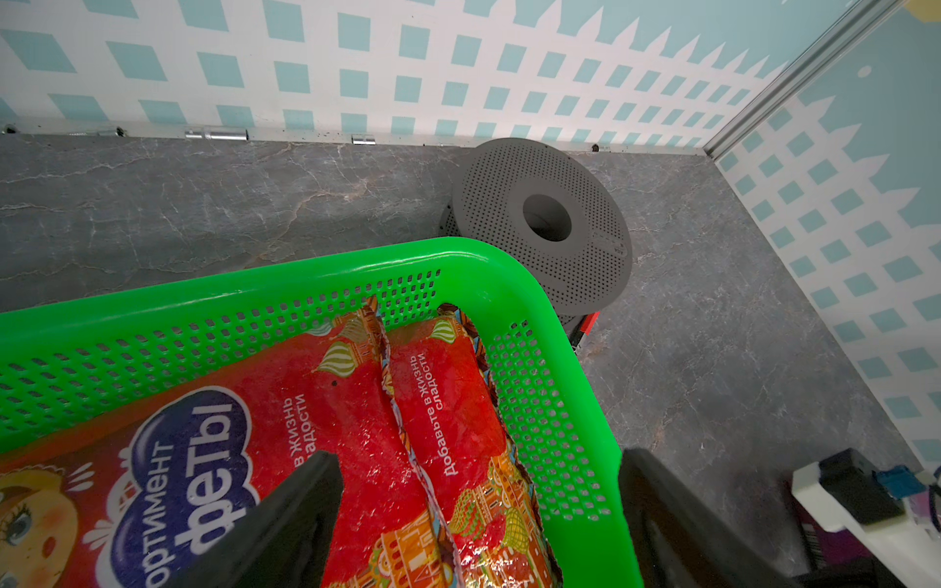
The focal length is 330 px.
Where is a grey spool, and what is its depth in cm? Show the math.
Location: (531, 203)
Edges: (462, 161), (624, 286)
Apparent size = √((624 - 462)² + (286 - 161)²) = 205 px
Physical size ≈ 19.4 cm
Depth = focal length × physical size / apparent size = 330 × 19.4 / 205 = 31.2 cm
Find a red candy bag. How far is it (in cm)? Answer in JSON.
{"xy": [436, 378], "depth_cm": 23.7}
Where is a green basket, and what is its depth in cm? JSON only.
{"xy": [99, 352], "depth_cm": 16.6}
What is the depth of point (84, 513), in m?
0.144
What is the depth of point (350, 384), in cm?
19.7
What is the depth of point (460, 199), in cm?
30.1
